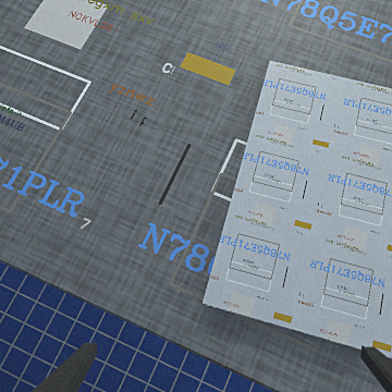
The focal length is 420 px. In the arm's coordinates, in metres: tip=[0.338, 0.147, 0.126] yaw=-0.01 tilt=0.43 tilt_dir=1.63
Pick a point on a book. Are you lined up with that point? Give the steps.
Book: pixel (329, 210)
Where the gripper would land: (220, 340)
Error right in the image ≈ 0.089 m
Error up in the image ≈ 0.103 m
Image right, in the arm's axes = (cos(yaw), sin(yaw)) = (cos(-0.01), sin(-0.01)) = (1.000, -0.010)
Image up, in the arm's axes = (-sin(yaw), cos(yaw)) = (0.010, 1.000)
Move = error right * image right + error up * image up = 0.089 * (1.000, -0.010) + 0.103 * (0.010, 1.000) = (0.090, 0.102) m
Target = tip + move = (0.338, 0.147) + (0.090, 0.102) = (0.428, 0.249) m
Distance to move = sqrt(0.090^2 + 0.102^2) = 0.136 m
Lined up (within 0.02 m)? 0.136 >= 0.02, so no
